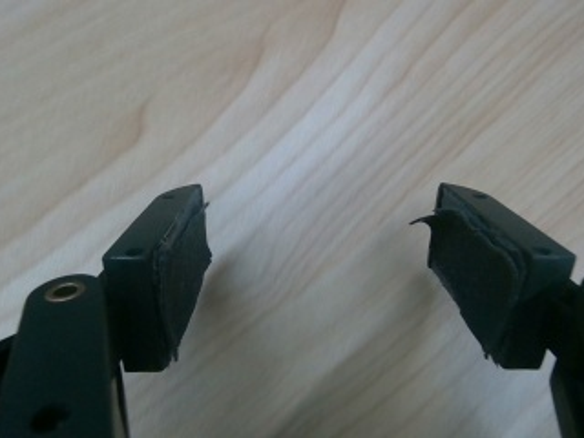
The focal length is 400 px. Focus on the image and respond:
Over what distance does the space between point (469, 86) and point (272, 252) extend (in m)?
0.09

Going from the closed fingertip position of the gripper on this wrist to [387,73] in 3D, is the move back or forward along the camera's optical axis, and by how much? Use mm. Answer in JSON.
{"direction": "forward", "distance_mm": 33}

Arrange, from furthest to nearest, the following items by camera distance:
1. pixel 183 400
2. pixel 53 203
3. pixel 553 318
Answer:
pixel 53 203
pixel 183 400
pixel 553 318

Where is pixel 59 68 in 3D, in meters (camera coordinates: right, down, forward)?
(-0.087, -0.056, 0.146)

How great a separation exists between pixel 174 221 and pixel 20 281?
64 mm

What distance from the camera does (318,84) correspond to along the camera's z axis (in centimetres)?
14.3

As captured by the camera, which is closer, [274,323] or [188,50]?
[274,323]

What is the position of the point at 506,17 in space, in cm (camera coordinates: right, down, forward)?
(8.6, -8.1, 15.8)

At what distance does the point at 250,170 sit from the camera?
0.13 metres

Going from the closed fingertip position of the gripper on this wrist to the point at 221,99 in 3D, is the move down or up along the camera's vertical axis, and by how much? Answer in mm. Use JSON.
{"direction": "up", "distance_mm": 44}

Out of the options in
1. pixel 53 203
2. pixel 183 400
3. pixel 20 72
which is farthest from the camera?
pixel 20 72

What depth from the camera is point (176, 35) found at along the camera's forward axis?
154 millimetres

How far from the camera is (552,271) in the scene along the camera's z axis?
0.209 feet

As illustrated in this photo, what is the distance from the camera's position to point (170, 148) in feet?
0.43

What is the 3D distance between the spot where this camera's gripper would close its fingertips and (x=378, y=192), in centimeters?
2.3

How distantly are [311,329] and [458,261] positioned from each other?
4.2cm

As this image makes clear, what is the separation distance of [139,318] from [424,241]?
81 mm

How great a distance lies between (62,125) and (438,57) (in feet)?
0.45

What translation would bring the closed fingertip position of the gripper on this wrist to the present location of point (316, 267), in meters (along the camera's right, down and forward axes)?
(-0.003, 0.012, 0.000)

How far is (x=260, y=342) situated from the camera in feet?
0.34

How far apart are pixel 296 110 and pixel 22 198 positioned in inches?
3.61

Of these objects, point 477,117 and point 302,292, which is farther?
point 477,117

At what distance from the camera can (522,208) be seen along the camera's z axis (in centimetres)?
12.0

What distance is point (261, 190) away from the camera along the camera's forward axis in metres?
0.12

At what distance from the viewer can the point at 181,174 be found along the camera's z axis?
12.6 centimetres

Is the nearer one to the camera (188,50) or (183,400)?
(183,400)

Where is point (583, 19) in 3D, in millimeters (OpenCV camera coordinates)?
(117, -80, 158)
